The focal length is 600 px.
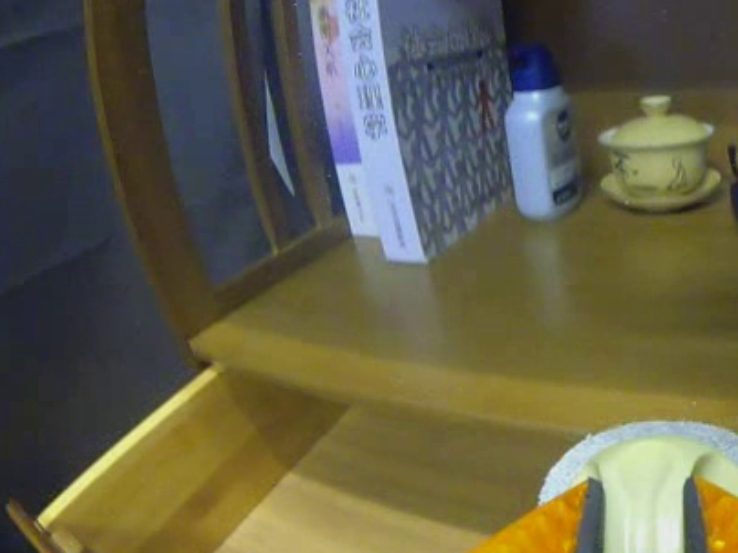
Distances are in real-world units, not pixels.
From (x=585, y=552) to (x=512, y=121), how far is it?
33.7cm

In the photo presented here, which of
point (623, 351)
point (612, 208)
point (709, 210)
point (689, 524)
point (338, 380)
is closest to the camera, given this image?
point (689, 524)

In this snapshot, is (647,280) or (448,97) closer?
(647,280)

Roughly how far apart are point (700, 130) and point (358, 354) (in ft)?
0.91

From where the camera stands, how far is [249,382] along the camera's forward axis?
37.6cm

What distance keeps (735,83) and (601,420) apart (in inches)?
14.25

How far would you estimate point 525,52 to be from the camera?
368mm

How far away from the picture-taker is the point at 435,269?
0.38 m

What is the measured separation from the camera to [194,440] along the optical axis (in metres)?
0.34

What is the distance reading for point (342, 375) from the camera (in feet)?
0.96

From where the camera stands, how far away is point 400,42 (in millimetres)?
340

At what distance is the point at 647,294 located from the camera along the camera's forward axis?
0.914 ft

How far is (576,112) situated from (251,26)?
293 millimetres

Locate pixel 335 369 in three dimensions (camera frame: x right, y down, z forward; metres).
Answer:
(-0.019, 0.052, 0.299)

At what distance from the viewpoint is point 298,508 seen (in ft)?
1.19

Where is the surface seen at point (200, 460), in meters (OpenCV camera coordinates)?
(-0.116, 0.125, 0.346)

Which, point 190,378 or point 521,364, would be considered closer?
point 521,364

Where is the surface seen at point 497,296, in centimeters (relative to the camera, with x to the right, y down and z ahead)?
(7.0, 1.3, 32.3)

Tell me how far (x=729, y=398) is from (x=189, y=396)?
0.950ft

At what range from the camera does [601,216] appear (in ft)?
1.28

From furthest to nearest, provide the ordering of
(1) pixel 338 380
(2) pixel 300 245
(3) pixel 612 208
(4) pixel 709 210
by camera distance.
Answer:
(2) pixel 300 245, (3) pixel 612 208, (4) pixel 709 210, (1) pixel 338 380

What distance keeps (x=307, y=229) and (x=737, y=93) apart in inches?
14.22

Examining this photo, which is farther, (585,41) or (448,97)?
(585,41)
